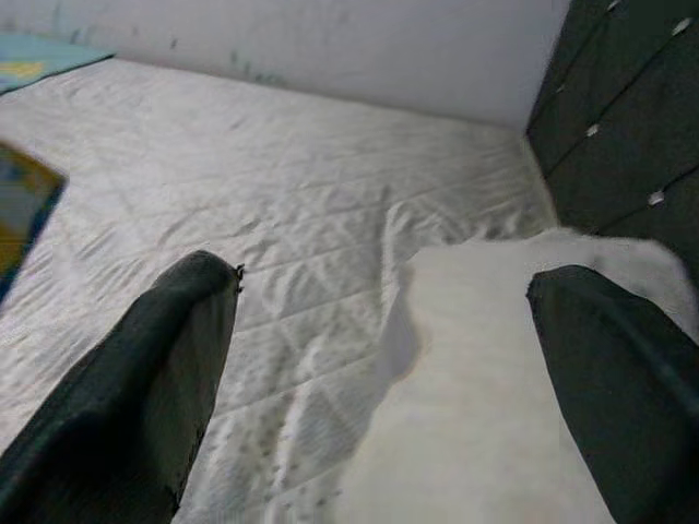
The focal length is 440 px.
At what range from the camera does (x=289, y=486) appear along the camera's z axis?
0.41 m

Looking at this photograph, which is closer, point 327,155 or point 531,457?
point 531,457

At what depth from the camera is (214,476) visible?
41.0 centimetres

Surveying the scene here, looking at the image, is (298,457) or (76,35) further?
(76,35)

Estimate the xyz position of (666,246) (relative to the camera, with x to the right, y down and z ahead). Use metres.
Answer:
(0.367, -0.014, 0.516)

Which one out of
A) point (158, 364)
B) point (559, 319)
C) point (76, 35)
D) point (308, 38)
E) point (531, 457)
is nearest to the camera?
point (158, 364)

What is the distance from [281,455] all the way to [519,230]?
57.5 centimetres

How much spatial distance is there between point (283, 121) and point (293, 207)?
1.250 feet

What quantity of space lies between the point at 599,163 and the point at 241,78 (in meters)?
0.99

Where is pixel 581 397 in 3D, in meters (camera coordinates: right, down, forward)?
(0.043, 0.026, 0.083)

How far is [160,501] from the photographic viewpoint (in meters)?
0.07

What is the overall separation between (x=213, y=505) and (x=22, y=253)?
0.928 feet

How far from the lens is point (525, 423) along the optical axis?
0.987ft

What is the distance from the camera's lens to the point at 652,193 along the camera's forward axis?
0.56 m

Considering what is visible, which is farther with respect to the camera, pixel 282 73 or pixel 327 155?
pixel 282 73

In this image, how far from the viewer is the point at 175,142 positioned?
92.5cm

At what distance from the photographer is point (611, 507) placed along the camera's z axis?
0.07 m

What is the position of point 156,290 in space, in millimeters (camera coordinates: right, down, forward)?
(-32, 6, 75)

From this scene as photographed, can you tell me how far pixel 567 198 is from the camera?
2.687 ft

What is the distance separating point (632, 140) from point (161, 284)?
2.375 feet

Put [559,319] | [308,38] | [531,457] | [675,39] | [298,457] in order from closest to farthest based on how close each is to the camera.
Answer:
1. [559,319]
2. [531,457]
3. [298,457]
4. [675,39]
5. [308,38]

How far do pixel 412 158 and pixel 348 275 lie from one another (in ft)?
1.42

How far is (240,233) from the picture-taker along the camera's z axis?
2.308ft
